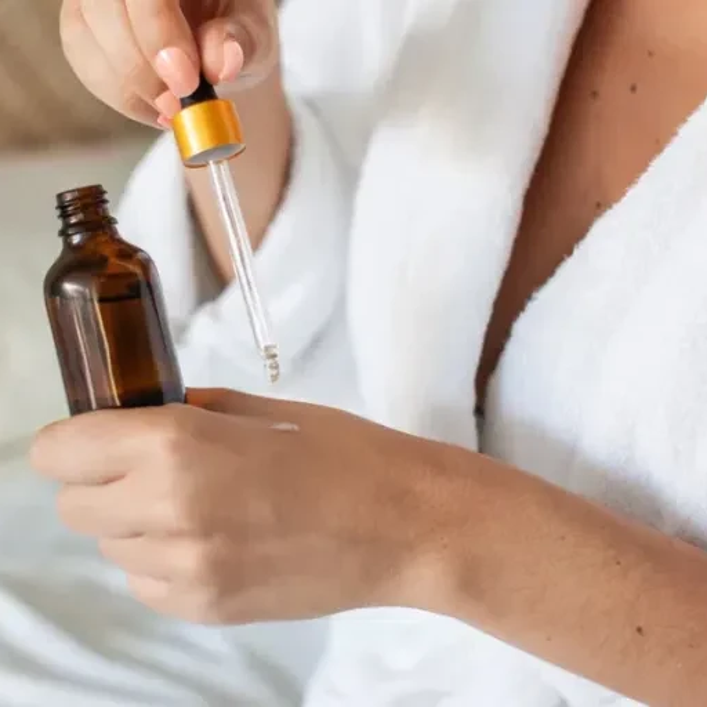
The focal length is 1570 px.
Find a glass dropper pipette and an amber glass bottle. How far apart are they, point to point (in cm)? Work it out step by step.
Glass dropper pipette: pixel (213, 153), depth ≈ 49.0 cm
Amber glass bottle: pixel (107, 312), depth ≈ 49.5 cm
Gap in the image plane ≈ 6.0 cm
Depth gap = 49.5 − 49.0 = 0.5 cm
Straight-line distance = √(gap in the image plane² + depth gap²) = √(6.0² + 0.5²) = 6.0 cm
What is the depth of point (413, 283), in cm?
61.4
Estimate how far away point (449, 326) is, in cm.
60.9
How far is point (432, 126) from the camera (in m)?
0.615
